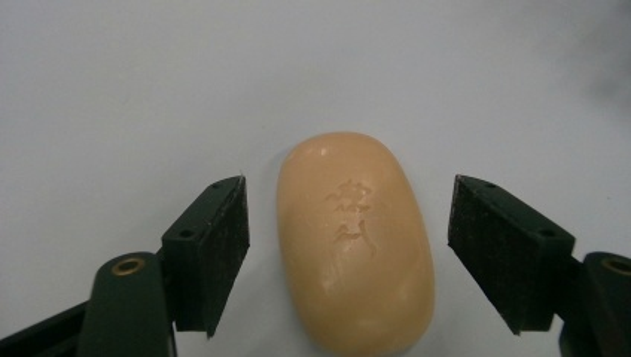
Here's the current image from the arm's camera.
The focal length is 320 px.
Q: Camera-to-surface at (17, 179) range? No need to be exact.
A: 157 mm.
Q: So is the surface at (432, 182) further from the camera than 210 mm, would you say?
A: No.
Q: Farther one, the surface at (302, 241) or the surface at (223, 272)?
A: The surface at (302, 241).
